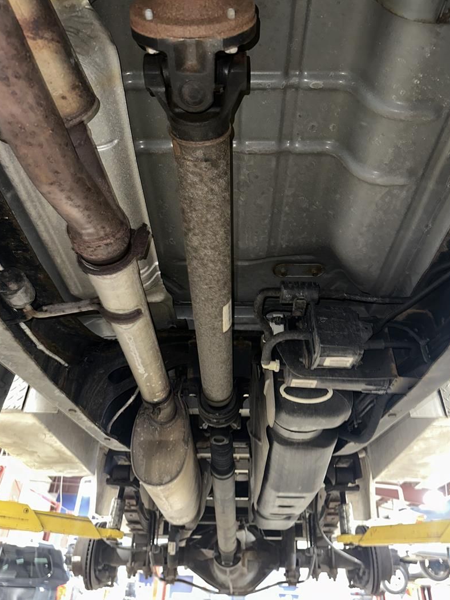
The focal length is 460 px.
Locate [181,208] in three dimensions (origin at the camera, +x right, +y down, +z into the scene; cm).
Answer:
(-6, -13, 65)

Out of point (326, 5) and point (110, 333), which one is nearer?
point (326, 5)

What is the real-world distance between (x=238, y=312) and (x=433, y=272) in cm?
49

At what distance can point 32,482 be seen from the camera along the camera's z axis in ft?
17.8

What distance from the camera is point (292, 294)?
0.98 metres

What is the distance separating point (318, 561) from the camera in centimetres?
213

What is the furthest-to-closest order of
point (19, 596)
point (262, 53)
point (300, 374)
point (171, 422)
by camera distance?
point (19, 596) > point (171, 422) > point (300, 374) > point (262, 53)

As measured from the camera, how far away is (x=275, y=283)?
3.69 feet

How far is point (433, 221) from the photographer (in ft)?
2.80

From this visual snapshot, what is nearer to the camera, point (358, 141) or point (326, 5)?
point (326, 5)

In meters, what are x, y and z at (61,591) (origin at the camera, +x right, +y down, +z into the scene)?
(-1.72, 3.07, 4.86)

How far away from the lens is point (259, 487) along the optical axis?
1454mm

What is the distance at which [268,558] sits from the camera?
2279mm

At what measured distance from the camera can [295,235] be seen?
998mm

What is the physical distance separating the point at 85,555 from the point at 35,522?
0.56m

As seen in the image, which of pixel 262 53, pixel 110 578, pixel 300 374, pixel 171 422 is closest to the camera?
pixel 262 53

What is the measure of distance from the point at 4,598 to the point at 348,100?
4.41m

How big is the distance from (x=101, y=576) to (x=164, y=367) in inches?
68.8

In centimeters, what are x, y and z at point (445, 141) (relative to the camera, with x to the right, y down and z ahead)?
(35, -25, 74)

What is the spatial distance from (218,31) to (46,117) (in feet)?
0.64

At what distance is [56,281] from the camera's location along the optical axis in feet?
3.19

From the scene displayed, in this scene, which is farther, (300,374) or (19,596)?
(19,596)

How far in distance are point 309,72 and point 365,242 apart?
349mm
